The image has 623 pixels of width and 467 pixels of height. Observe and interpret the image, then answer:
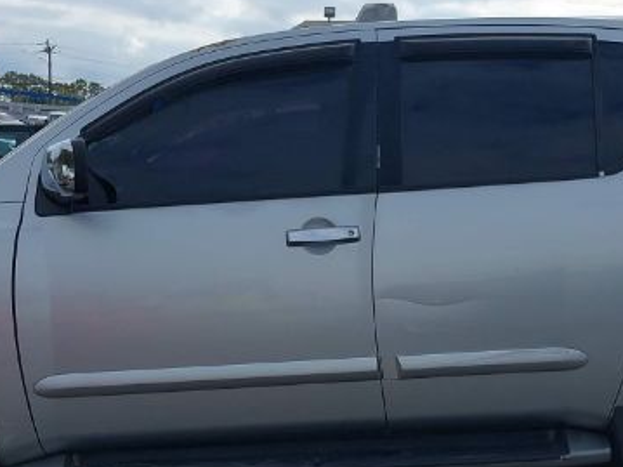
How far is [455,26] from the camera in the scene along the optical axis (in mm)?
4881

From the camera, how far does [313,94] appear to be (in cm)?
474

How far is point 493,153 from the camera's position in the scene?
4.70 metres

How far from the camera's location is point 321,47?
4.79 meters

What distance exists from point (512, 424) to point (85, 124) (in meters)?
1.92

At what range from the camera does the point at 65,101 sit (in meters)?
71.9

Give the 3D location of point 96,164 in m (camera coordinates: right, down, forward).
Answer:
(-0.78, -0.25, 4.69)

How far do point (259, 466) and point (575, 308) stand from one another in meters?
1.27

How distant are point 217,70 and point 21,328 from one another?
1.18 m

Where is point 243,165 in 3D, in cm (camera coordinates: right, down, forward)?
(-24, -24, 465)

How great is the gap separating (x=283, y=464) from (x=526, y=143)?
147 cm

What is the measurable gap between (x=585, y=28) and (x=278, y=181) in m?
1.32

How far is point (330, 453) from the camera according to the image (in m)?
4.58

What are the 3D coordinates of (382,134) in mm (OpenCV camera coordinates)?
(261, -360, 4703)

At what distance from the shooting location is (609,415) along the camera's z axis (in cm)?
468

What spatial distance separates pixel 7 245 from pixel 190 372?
79 cm

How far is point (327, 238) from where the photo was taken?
4.53 metres

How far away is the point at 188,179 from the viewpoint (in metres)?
4.65
